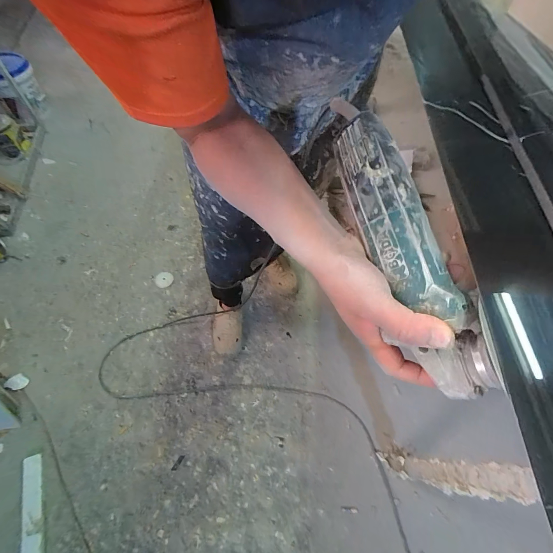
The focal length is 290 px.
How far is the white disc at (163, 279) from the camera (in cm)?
121.5
